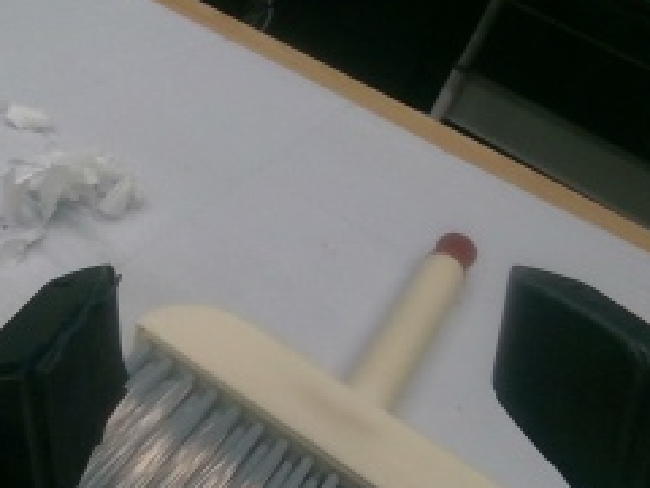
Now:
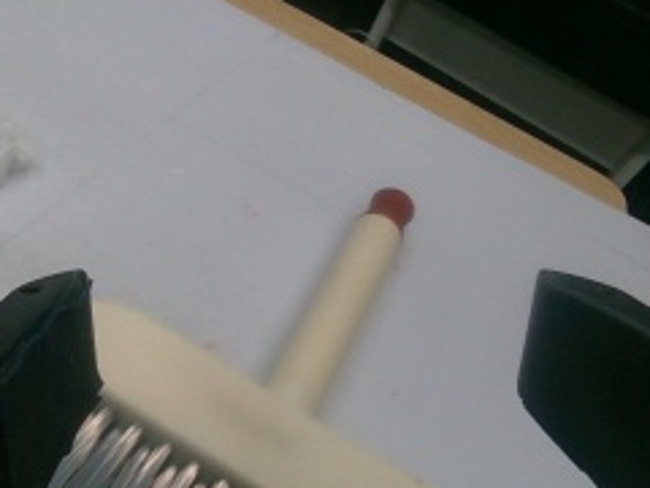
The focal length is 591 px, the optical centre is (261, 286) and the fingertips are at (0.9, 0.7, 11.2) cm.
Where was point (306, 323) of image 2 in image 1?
[379, 341]
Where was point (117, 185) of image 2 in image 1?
[215, 222]
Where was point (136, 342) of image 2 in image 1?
[232, 338]
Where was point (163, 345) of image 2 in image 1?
[255, 342]
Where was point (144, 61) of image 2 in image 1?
[237, 124]
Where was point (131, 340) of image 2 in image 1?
[227, 336]
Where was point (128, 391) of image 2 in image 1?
[229, 377]
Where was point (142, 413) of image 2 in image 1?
[240, 396]
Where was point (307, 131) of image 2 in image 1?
[377, 184]
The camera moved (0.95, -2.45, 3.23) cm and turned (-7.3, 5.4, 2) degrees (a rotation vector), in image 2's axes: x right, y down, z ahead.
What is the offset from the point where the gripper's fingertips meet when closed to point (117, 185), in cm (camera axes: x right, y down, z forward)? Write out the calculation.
Match in image 1: (215, 222)
Lens distortion: small
Corrected for the turn = (215, 222) rotated by (7.3, -5.4, -2) degrees = (153, 146)
Shift in y = 146 - 185 = -39 px
Pixels from centre = 146 - 286 = -140 px
Depth = (focal length × move down - pixels from centre × move ahead) / shift = (591 × (-2.45) - (-140) × 3.23) / (-39) = (-1447.95 - (-452.2)) / (-39) = -995.75 / (-39) = 25.5 cm
Right of the camera = (x - centre x) × depth / focal length = (117 - 261) × 25.5 / 591 = -6.2 cm
Down from the camera = (y - centre y) × depth / focal length = (185 - 286) × 25.5 / 591 = -4.4 cm
Offset = (right, down, depth) - fingertips = (-6.2, -4.4, 25.5) - (0.9, 0.7, 11.2) = (-7.1, -5.1, 14.3) cm
If I closed now, would that point be between the fingertips? no
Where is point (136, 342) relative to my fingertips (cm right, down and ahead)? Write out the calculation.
Match in image 1: (232, 338)
Lens distortion: small
Corrected for the turn = (232, 338) rotated by (7.3, -5.4, -2) degrees = (176, 265)
Shift in y = 265 - 342 = -77 px
Pixels from centre = 265 - 286 = -21 px
Depth = (focal length × move down - pixels from centre × move ahead) / shift = (591 × (-2.45) - (-21) × 3.23) / (-77) = (-1447.95 - (-67.83)) / (-77) = -1380.12 / (-77) = 17.9 cm
Right of the camera = (x - centre x) × depth / focal length = (136 - 261) × 17.9 / 591 = -3.8 cm
Down from the camera = (y - centre y) × depth / focal length = (342 - 286) × 17.9 / 591 = 1.7 cm
Offset = (right, down, depth) - fingertips = (-3.8, 1.7, 17.9) - (0.9, 0.7, 11.2) = (-4.7, 1.0, 6.7) cm
If I closed now, would that point be between the fingertips? no
